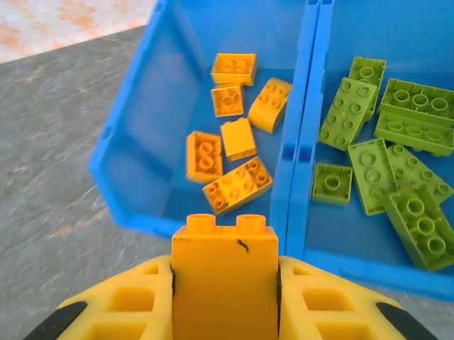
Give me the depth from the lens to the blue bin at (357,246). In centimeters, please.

Roughly 24.6 centimeters.

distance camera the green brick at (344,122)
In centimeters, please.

Roughly 25.9 centimeters.

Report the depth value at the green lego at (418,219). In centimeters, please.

Roughly 21.6 centimeters.

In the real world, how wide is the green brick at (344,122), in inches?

Roughly 1.3 inches.

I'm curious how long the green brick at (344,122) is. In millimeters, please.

Roughly 64 millimeters.

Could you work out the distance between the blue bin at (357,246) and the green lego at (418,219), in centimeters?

Roughly 5.4 centimeters.

